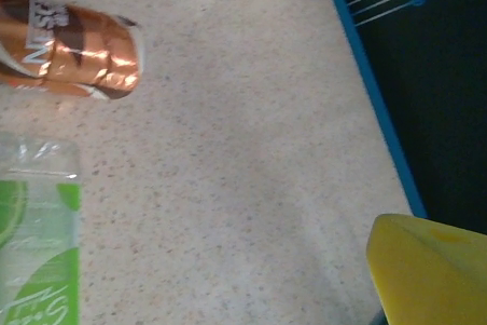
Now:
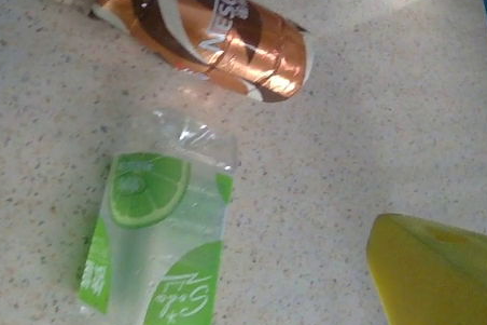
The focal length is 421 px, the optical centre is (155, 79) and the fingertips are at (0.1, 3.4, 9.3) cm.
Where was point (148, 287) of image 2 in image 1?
out of view
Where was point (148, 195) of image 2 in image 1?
out of view
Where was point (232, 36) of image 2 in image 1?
[54, 45]
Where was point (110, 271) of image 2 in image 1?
out of view
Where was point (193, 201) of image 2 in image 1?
[35, 218]
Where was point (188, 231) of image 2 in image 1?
[33, 249]
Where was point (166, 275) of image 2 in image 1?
[16, 299]
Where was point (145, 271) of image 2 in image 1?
out of view
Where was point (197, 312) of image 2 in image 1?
out of view
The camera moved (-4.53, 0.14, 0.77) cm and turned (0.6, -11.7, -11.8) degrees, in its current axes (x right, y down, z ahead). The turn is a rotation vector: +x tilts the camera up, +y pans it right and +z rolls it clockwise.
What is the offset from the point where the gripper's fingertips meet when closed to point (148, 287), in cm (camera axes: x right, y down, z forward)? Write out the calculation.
Match in image 1: out of view, so can't triangulate
Estimated depth ≈ 17.7 cm
Right of the camera = (x − centre x) × depth / focal length = (148 − 155) × 17.7 / 421 = -0.3 cm
Down from the camera = (y − centre y) × depth / focal length = (287 − 79) × 17.7 / 421 = 8.7 cm
Offset = (right, down, depth) − fingertips = (-0.3, 8.7, 17.7) − (0.1, 3.4, 9.3) = (-0.4, 5.3, 8.4) cm
Between the fingers? no
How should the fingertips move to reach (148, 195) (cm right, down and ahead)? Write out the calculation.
Match in image 1: out of view, so can't triangulate
Estimated depth ≈ 18.9 cm
Right of the camera = (x − centre x) × depth / focal length = (148 − 155) × 18.9 / 421 = -0.3 cm
Down from the camera = (y − centre y) × depth / focal length = (195 − 79) × 18.9 / 421 = 5.2 cm
Offset = (right, down, depth) − fingertips = (-0.3, 5.2, 18.9) − (0.1, 3.4, 9.3) = (-0.4, 1.8, 9.6) cm
Between the fingers? no
